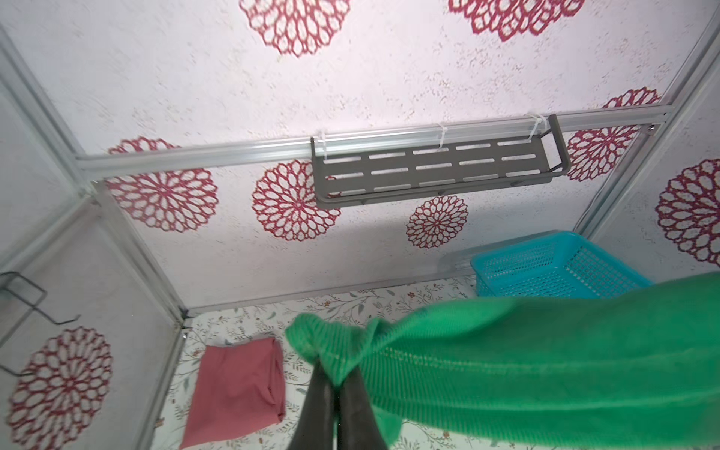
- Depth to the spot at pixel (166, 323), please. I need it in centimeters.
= 68.8
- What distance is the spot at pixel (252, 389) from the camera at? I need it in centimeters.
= 52.2
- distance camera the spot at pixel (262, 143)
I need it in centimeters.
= 47.0
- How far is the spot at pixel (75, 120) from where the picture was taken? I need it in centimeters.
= 42.3
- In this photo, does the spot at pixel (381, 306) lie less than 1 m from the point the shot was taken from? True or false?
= true
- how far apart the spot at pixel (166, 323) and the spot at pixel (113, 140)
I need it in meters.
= 0.468
